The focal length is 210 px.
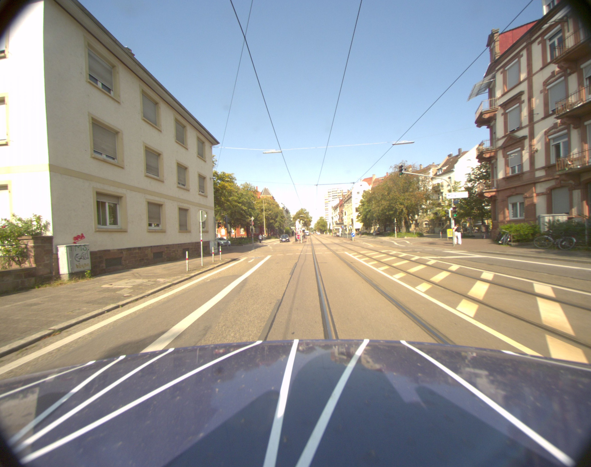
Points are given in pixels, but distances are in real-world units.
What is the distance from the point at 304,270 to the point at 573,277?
8.46 meters

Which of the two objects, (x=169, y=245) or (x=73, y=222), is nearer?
(x=73, y=222)

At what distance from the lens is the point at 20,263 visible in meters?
6.49

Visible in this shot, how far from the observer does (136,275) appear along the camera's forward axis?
9103mm

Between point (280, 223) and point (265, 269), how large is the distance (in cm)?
5925

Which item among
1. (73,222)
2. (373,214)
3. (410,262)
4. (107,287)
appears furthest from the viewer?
(373,214)

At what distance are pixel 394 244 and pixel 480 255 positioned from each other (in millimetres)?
9904

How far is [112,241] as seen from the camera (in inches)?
362

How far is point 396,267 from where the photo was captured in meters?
9.02

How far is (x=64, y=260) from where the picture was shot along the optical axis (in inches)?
278

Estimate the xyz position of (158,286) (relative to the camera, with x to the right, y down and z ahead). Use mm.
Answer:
(-4870, 1767, 7310)

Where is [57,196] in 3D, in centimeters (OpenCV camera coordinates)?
(-830, -136, 721)

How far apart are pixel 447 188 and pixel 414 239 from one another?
118 feet

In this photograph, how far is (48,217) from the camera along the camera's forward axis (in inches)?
275

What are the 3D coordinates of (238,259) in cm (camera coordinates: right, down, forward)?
(-433, 176, 1547)

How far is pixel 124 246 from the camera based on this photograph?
32.0ft

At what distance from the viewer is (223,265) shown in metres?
12.3

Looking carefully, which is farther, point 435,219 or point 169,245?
point 435,219

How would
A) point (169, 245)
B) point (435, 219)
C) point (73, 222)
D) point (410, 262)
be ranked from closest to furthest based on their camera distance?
1. point (73, 222)
2. point (410, 262)
3. point (169, 245)
4. point (435, 219)

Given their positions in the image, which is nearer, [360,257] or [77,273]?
[77,273]

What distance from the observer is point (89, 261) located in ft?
26.5

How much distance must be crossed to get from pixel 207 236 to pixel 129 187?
788 centimetres

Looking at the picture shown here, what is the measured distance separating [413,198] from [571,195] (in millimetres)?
20948
